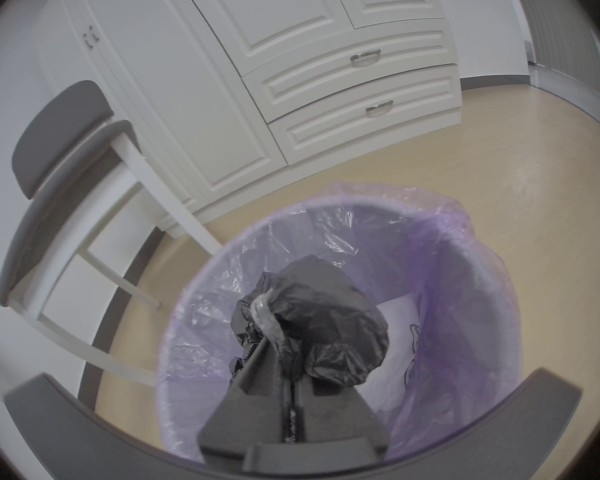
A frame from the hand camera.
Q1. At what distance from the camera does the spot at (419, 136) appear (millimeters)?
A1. 600 mm

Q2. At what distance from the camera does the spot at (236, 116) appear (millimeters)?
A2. 523 mm

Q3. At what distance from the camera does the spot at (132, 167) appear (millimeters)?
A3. 179 mm

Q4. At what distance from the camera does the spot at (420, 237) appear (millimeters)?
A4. 107 mm

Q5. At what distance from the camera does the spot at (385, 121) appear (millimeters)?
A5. 560 mm

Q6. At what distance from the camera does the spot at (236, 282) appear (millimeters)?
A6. 166 mm

